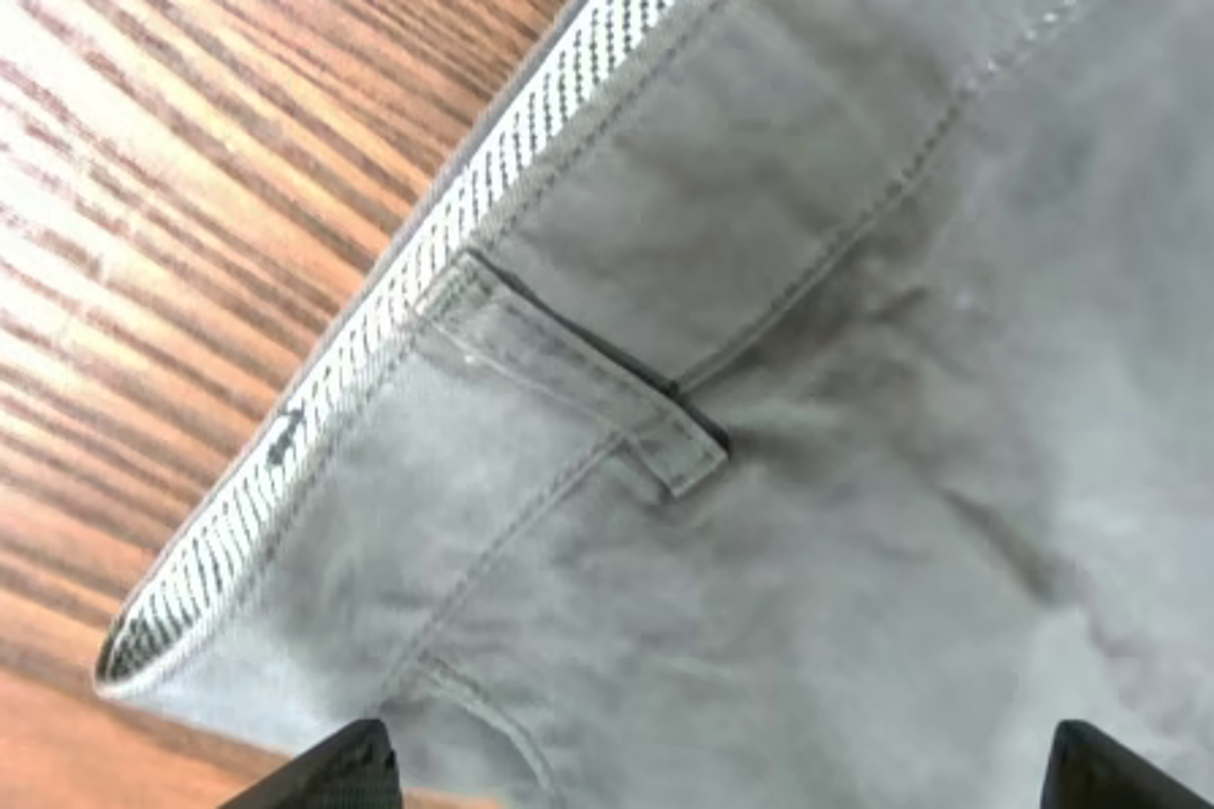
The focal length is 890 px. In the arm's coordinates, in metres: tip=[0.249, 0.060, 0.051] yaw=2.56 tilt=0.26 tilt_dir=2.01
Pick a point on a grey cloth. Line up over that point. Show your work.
Grey cloth: at (1000, 370)
Spot straight below the gripper: (642, 449)
Offset right in the picture: about 0.065 m
Offset up in the picture: about 0.005 m
Picture right, in the arm's axes = (cos(yaw), sin(yaw)) = (cos(2.56), sin(2.56)) = (-0.836, 0.549)
Picture up, in the arm's axes = (-sin(yaw), cos(yaw)) = (-0.549, -0.836)
Move = offset right * picture right + offset up * picture up = 0.065 * (-0.836, 0.549) + 0.005 * (-0.549, -0.836) = (-0.057, 0.032) m
Goal = tip + move = (0.249, 0.060) + (-0.057, 0.032) = (0.192, 0.092) m
Distance to move = sqrt((-0.057)^2 + 0.032^2) = 0.065 m
Lined up before the move (within 0.02 m)? 0.065 >= 0.02, so no
